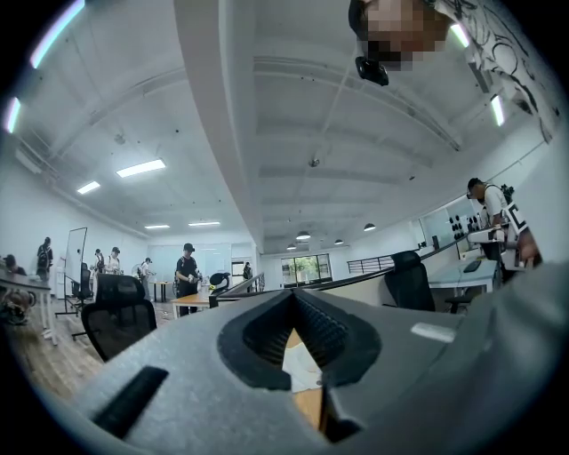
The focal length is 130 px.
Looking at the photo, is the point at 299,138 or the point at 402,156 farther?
the point at 402,156

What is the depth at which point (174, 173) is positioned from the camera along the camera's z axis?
269.4 cm

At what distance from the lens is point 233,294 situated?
0.87 metres

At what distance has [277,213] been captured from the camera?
523.6cm

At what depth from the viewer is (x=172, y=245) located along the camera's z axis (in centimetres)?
428.5

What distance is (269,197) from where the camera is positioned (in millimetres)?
4334

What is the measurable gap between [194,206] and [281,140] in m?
3.83

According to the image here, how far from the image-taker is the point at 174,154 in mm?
2204

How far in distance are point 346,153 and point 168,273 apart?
6.99 m

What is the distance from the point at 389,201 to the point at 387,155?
269.5 cm

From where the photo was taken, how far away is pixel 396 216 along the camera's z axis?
4.74 meters

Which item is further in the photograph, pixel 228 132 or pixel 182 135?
pixel 182 135

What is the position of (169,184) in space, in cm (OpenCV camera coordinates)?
(-337.0, -114.7, 294.8)

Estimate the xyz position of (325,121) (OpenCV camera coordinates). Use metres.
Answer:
(0.699, -2.002, 2.161)

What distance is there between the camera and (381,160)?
3.13 m

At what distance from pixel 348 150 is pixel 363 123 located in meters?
0.75

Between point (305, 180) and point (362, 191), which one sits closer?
point (305, 180)
